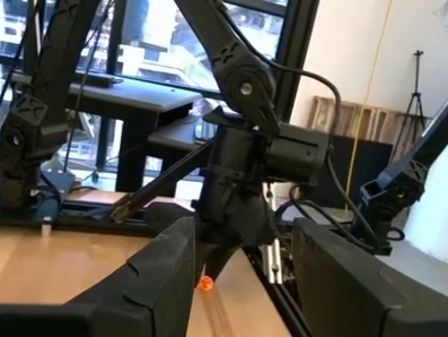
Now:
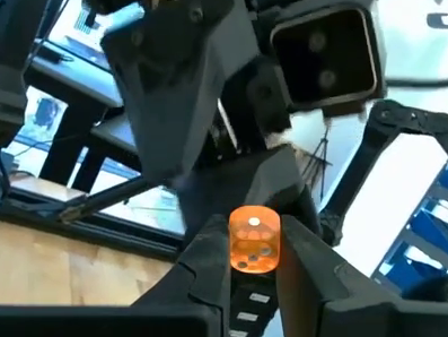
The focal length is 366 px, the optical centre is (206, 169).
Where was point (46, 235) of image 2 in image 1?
[105, 237]
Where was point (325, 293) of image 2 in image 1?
on the gripper
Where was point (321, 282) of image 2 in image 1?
on the gripper
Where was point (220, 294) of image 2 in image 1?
on the gripper
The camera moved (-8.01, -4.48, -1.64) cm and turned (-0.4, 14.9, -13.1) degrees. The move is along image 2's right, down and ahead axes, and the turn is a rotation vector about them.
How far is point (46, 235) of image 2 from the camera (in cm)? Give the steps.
Same point in image 1: (105, 237)
Lens distortion: small
With the camera's turn undone = (105, 237) rotated by (0.4, -14.9, 13.1) degrees = (-22, 203)
Shift in x = -22 − 46 = -68 px
Pixels from centre = -22 − 206 = -228 px
Depth = (focal length × move right − pixels from centre × move ahead) ÷ shift = (366 × (-8.01) − (-228) × (-1.64)) ÷ (-68) = (-2931.66 − 373.92) ÷ (-68) = -3305.58 ÷ (-68) = 48.6 cm
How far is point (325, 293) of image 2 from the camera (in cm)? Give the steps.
Same point in image 1: it moves with the camera, so can't triangulate
Estimated depth ≈ 6.3 cm
